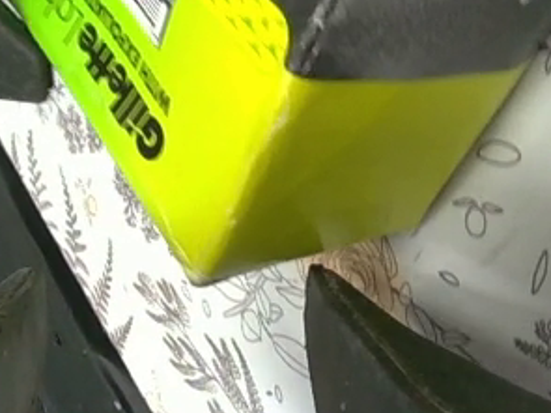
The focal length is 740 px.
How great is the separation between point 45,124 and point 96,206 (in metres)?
0.05

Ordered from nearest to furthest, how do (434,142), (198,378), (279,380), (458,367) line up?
(458,367) → (434,142) → (279,380) → (198,378)

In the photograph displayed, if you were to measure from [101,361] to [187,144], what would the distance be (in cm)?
20.1

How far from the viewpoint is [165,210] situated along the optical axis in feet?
0.40

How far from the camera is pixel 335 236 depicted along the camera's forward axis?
128 mm

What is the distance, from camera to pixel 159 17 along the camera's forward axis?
0.368 ft

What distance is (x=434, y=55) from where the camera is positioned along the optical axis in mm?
100

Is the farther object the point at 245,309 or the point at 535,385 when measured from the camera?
the point at 245,309

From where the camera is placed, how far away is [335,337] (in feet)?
0.40

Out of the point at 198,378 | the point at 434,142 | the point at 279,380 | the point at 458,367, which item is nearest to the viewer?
the point at 458,367

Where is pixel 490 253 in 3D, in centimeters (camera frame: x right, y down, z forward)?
(3.9, 0.8, 14.0)

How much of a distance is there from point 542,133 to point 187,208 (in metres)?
0.06

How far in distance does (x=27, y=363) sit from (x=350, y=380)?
5.6cm

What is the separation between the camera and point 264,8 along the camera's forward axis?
0.302ft

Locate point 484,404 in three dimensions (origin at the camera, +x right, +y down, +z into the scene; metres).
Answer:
(0.022, 0.021, 0.083)

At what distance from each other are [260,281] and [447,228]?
0.06 metres

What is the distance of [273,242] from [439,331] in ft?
0.17

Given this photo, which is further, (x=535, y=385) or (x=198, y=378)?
(x=198, y=378)

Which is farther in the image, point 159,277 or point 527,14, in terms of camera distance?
point 159,277

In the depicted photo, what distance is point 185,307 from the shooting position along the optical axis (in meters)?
0.23

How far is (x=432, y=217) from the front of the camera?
149 millimetres

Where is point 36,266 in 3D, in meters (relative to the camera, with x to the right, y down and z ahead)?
(-0.109, 0.027, 0.325)

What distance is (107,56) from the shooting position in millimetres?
128
